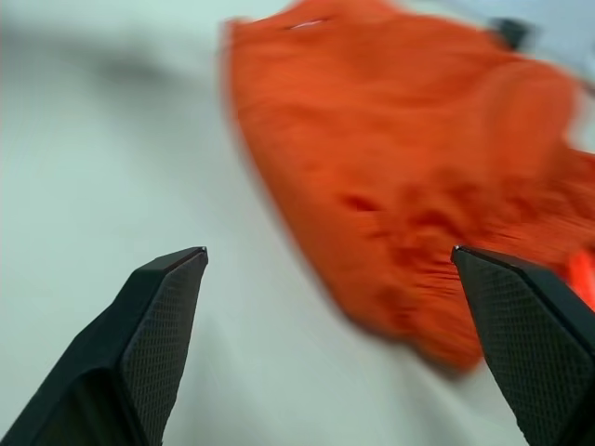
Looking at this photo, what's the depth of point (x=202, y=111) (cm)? Close to 22.1 cm.
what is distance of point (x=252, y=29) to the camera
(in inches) Around 10.6 in.
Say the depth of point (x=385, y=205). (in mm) The depth is 163 mm.
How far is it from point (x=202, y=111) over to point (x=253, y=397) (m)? The distance is about 0.166 m.
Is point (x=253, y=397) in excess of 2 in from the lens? yes
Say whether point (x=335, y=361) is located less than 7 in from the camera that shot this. yes
